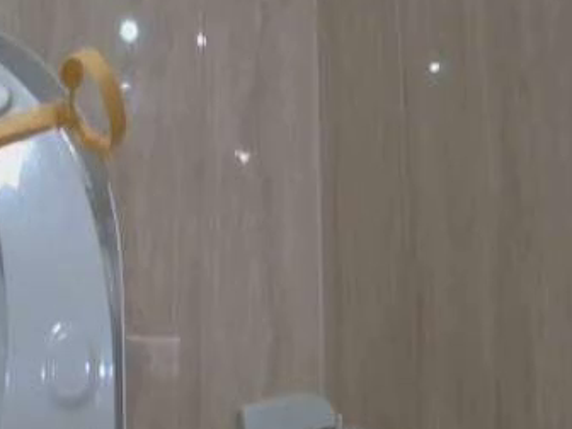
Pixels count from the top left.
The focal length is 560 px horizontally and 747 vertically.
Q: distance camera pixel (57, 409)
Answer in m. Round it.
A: 0.36 meters
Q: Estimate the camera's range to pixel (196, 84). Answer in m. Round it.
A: 0.85 meters
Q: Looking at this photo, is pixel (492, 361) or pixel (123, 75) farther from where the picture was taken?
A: Pixel (123, 75)
